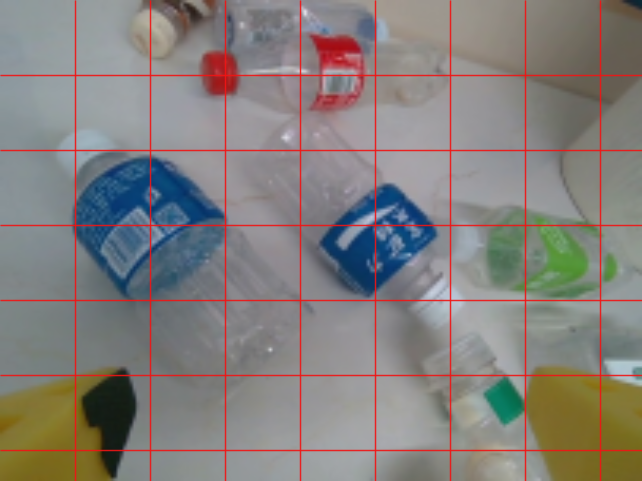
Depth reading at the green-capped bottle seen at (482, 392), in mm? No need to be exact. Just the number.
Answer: 213
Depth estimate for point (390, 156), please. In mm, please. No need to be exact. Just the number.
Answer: 366
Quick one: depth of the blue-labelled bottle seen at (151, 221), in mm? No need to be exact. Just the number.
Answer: 177
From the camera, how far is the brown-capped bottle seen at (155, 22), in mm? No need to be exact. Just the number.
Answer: 302
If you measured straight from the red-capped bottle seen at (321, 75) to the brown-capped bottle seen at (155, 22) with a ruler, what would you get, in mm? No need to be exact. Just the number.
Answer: 134
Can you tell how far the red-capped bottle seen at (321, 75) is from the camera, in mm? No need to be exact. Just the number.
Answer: 309
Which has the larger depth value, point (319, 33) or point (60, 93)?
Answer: point (319, 33)
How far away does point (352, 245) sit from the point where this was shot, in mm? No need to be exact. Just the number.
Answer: 236
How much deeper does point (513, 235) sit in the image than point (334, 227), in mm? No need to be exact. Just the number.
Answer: 47
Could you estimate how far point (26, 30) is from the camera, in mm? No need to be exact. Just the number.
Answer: 289
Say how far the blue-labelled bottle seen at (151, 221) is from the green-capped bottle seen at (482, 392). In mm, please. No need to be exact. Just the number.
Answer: 191
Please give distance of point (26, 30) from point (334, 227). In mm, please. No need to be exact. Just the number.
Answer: 274
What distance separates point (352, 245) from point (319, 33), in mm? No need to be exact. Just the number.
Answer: 193
